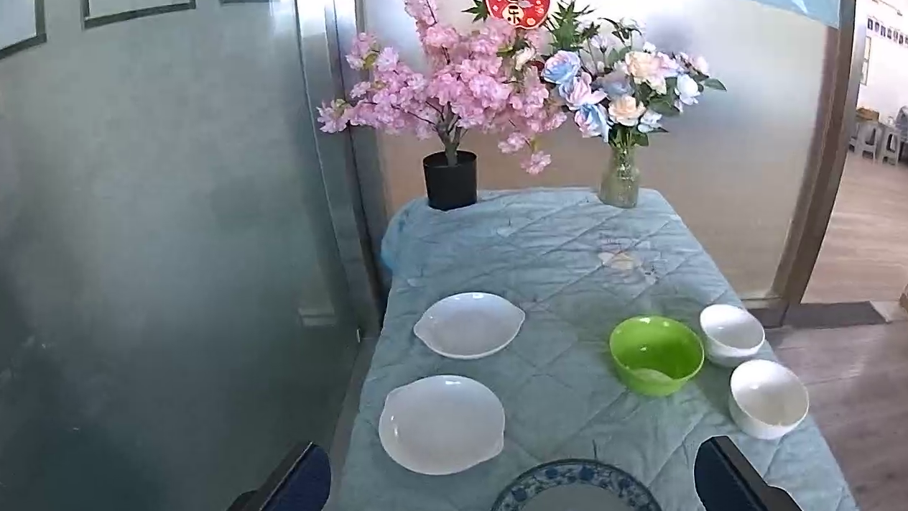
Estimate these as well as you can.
Input: With fingers that open to 64 millimetres, is the white plate located at (439, 425) narrow enough for the gripper to close around it? Answer yes or no.
Output: no
Input: What horizontal direction, left or right, takes the green bowl located at (659, 353) to the white plate located at (439, 425) in this picture?
Output: left
